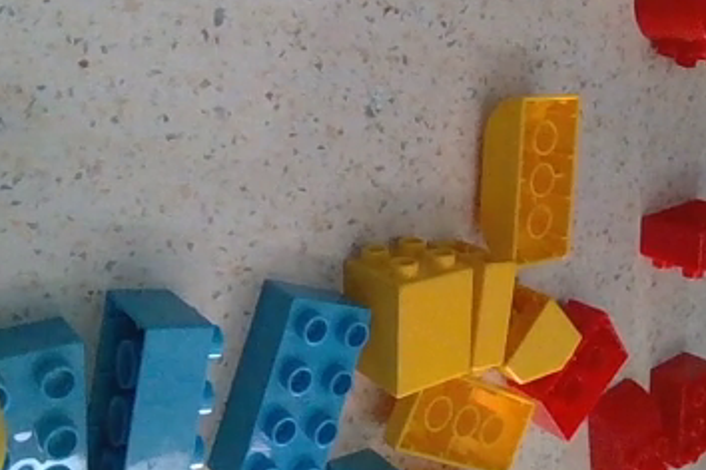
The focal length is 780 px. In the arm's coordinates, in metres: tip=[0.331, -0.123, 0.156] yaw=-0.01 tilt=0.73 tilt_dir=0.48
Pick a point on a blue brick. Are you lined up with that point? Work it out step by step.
Blue brick: at (294, 381)
Going straight down, the gripper lands at: (47, 193)
Error right in the image ≈ 0.064 m
Error up in the image ≈ -0.064 m
Image right, in the arm's axes = (cos(yaw), sin(yaw)) = (cos(-0.01), sin(-0.01)) = (1.000, -0.010)
Image up, in the arm's axes = (-sin(yaw), cos(yaw)) = (0.010, 1.000)
Move = error right × image right + error up × image up = 0.064 × (1.000, -0.010) + (-0.064) × (0.010, 1.000) = (0.063, -0.065) m
New position = tip + move = (0.331, -0.123) + (0.063, -0.065) = (0.394, -0.188) m
Length of the move = √(0.063² + (-0.065)²) = 0.091 m
Lined up (within 0.02 m)? 0.091 ≥ 0.02, so no
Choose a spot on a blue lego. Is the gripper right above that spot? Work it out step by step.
Blue lego: at (152, 391)
Going straight down, the gripper lands at: (47, 193)
Error right in the image ≈ 0.014 m
Error up in the image ≈ -0.048 m
Image right, in the arm's axes = (cos(yaw), sin(yaw)) = (cos(-0.01), sin(-0.01)) = (1.000, -0.010)
Image up, in the arm's axes = (-sin(yaw), cos(yaw)) = (0.010, 1.000)
Move = error right × image right + error up × image up = 0.014 × (1.000, -0.010) + (-0.048) × (0.010, 1.000) = (0.014, -0.048) m
New position = tip + move = (0.331, -0.123) + (0.014, -0.048) = (0.345, -0.171) m
Length of the move = √(0.014² + (-0.048)²) = 0.050 m
Lined up (within 0.02 m)? 0.050 ≥ 0.02, so no
